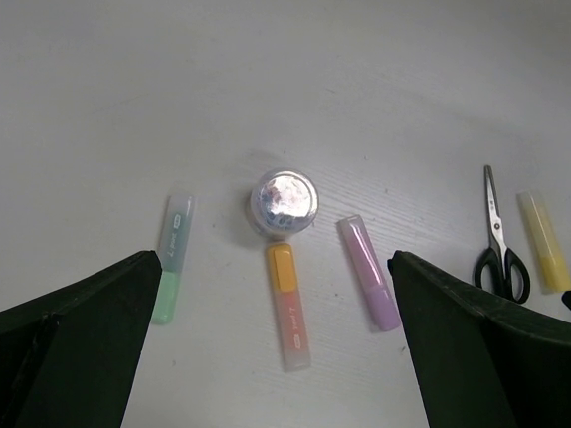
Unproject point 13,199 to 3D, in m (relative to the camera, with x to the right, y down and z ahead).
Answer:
(-0.238, -0.013, 0.341)

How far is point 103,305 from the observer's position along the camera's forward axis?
0.349ft

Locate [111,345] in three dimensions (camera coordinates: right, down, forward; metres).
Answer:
(-0.050, 0.038, 0.111)

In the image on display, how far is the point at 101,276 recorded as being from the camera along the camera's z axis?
0.375 feet

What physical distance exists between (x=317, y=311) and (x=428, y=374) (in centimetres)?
26.7

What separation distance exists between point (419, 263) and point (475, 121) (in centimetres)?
39.2

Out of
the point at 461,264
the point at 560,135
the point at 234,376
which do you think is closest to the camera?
the point at 234,376

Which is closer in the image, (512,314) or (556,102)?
(512,314)

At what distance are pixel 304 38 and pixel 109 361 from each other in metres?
0.40

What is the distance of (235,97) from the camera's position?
398mm

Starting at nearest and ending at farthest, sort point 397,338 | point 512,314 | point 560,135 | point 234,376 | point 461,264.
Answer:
point 512,314
point 234,376
point 397,338
point 461,264
point 560,135

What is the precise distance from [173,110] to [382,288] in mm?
268

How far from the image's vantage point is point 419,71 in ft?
1.47

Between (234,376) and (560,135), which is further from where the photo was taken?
(560,135)

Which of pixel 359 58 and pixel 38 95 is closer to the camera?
pixel 38 95

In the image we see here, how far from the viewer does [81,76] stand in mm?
371

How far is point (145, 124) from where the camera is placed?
1.230 feet

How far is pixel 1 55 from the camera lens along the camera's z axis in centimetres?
36.0

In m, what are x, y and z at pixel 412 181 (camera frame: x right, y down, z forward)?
(0.138, -0.035, 0.421)

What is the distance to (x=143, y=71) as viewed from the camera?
384 mm

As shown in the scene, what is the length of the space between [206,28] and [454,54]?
29.0cm

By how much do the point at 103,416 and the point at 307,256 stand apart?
287 mm

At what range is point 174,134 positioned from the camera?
0.38 m
